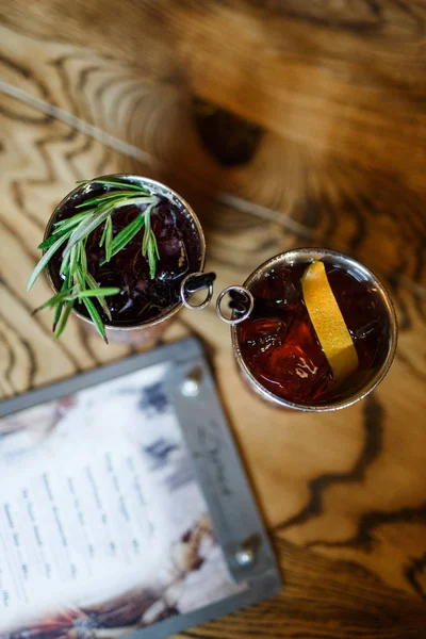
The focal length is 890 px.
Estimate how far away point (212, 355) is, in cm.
54.9
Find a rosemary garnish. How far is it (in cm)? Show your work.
Position in the image: (108, 240)
Edges: (54, 336), (133, 184)
Size in the image = sqrt((133 - 54)^2 + (336 - 184)^2) = 171 px
True size ≈ 8.5 cm
Depth = focal length * true size / size in the image = 890 * 8.5 / 171 = 44.2 cm
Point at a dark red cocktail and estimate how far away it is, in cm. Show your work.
Position in the image: (130, 260)
Edges: (117, 175), (156, 334)
Size in the image = sqrt((156 - 117)^2 + (334 - 175)^2) = 164 px
True size ≈ 8.6 cm
Depth = focal length * true size / size in the image = 890 * 8.6 / 164 = 46.7 cm
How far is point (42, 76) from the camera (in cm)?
54.4
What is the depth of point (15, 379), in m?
0.535
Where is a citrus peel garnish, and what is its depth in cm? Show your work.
Position in the image: (328, 322)
Edges: (309, 265), (347, 376)
Size in the image = sqrt((347 - 309)^2 + (376 - 265)^2) = 117 px
True size ≈ 6.1 cm
Depth = focal length * true size / size in the image = 890 * 6.1 / 117 = 46.4 cm
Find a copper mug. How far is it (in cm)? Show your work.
Position in the image: (248, 308)
Edges: (229, 287), (391, 363)
Size in the image = sqrt((391 - 229)^2 + (363 - 287)^2) = 179 px
True size ≈ 9.4 cm
Depth = focal length * true size / size in the image = 890 * 9.4 / 179 = 46.7 cm
